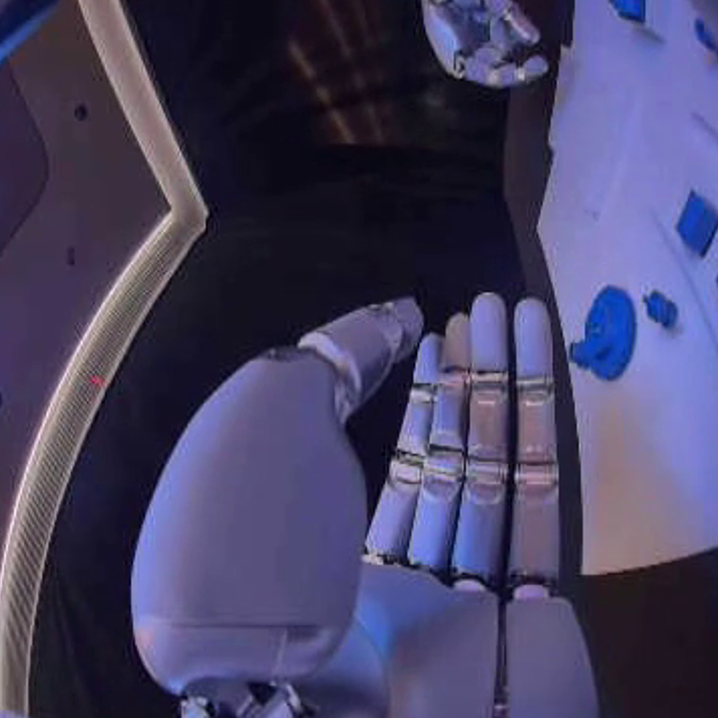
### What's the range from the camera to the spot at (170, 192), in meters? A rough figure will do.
1.28 meters

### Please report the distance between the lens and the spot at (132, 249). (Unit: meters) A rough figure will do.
1.12 meters

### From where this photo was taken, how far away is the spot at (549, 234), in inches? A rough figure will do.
12 inches

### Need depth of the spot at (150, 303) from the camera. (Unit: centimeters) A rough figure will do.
115 centimeters

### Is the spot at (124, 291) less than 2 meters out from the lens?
yes

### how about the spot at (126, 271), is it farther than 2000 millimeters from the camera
no

